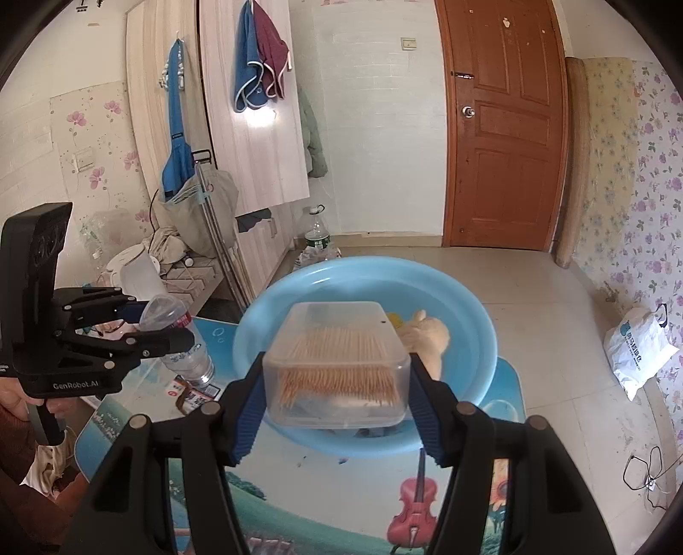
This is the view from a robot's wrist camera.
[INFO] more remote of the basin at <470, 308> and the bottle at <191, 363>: the basin
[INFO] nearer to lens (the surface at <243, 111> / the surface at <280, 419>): the surface at <280, 419>
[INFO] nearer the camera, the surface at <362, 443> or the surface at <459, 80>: the surface at <362, 443>
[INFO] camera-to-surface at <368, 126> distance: 125.5 cm
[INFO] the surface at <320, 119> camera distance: 125.6 cm
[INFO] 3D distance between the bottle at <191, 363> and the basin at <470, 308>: 26.3 cm
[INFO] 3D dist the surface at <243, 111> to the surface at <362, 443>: 100.5 cm
